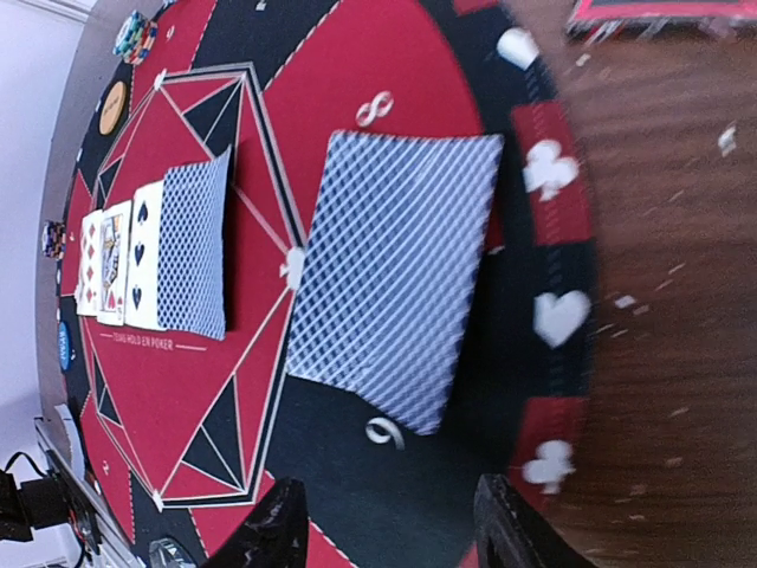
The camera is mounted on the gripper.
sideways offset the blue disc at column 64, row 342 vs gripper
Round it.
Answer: 0.32 meters to the left
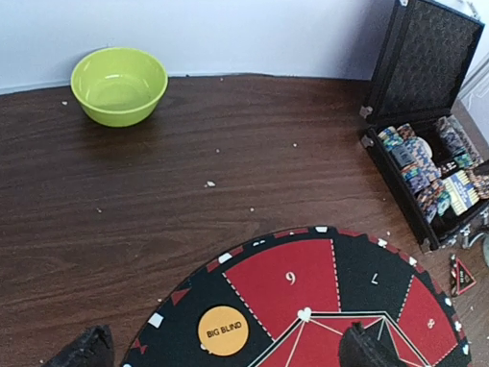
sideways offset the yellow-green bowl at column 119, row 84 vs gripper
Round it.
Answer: 0.14 meters to the left
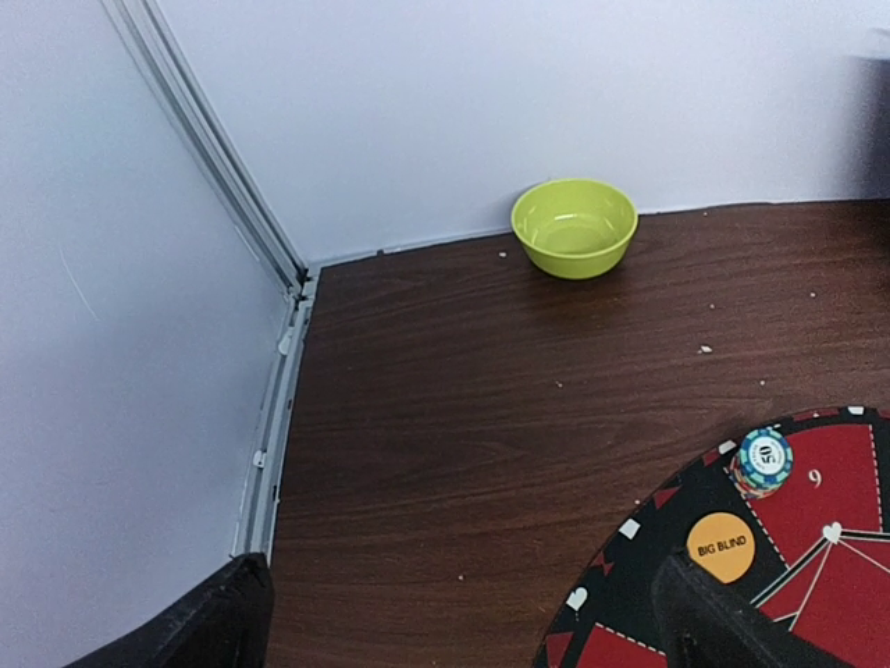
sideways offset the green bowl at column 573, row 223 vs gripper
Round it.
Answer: 0.10 meters to the right
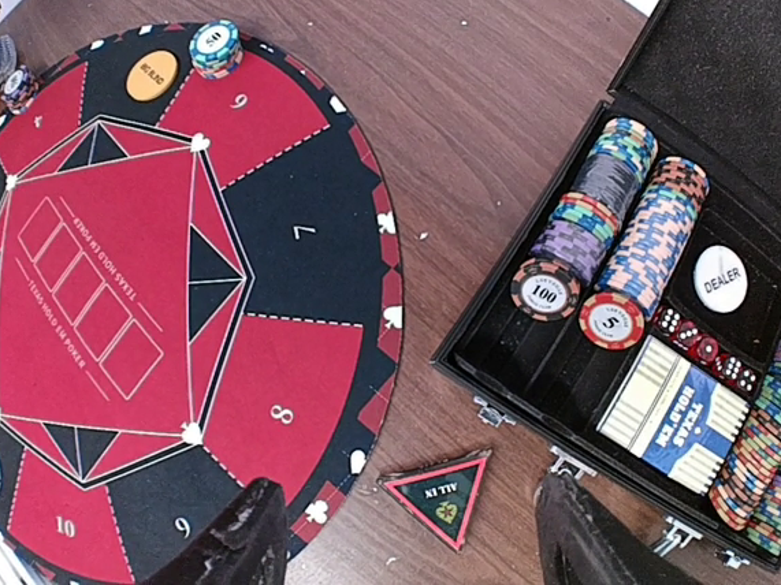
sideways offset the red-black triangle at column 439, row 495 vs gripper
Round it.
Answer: 0.02 meters to the right
